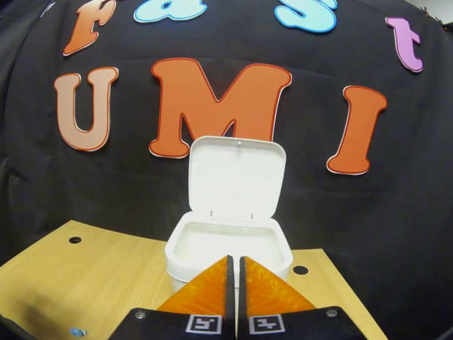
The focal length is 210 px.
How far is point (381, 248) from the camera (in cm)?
55.2
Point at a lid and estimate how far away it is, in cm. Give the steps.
Position in the image: (235, 165)
Edges: (189, 174), (282, 183)
Apparent size = √((282 − 189)² + (183 − 174)²) = 93 px
Physical size ≈ 18.3 cm
Depth = focal length × physical size ÷ apparent size = 210 × 18.3 ÷ 93 = 41.3 cm
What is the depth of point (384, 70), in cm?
41.9
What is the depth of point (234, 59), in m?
0.440
